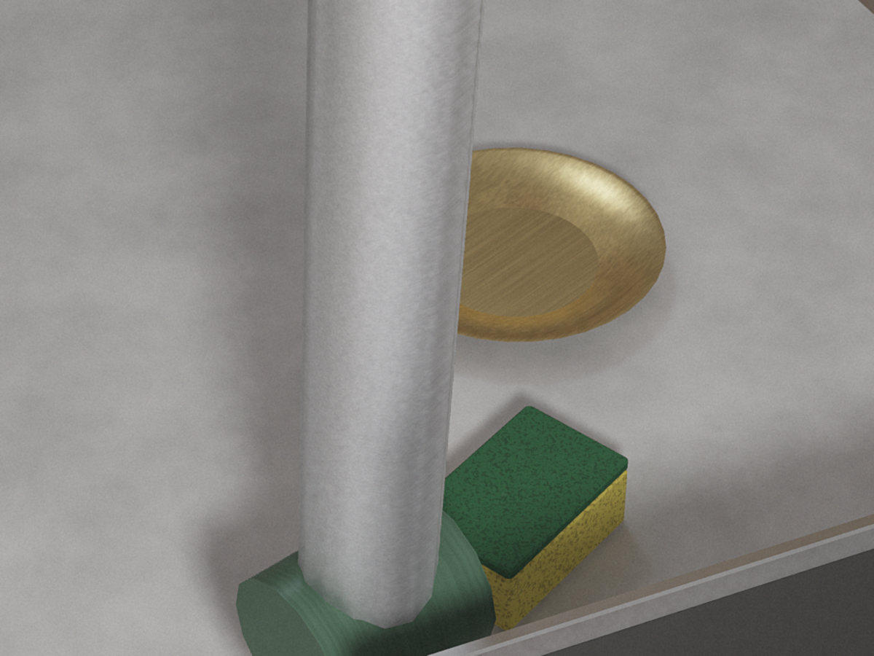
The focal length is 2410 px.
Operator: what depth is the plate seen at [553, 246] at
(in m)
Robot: Depth: 1.27 m.
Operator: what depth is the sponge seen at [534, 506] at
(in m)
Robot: Depth: 1.08 m.
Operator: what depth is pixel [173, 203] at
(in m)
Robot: Depth: 1.30 m.
